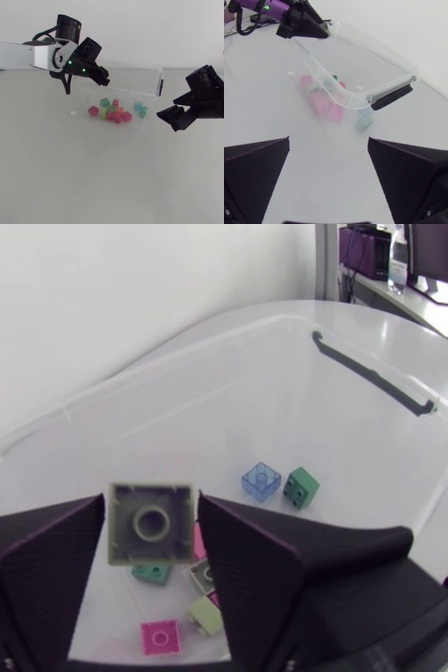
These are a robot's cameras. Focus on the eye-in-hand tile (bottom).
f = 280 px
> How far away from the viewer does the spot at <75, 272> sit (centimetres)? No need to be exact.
34 cm or so.
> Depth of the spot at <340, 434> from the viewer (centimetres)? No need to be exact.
It's about 38 cm away.
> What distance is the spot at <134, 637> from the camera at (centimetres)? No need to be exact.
Roughly 21 cm from the viewpoint.
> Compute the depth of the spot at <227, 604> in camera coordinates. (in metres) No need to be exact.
Roughly 0.08 m.
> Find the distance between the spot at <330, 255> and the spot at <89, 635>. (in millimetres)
964 mm
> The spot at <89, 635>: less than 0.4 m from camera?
yes
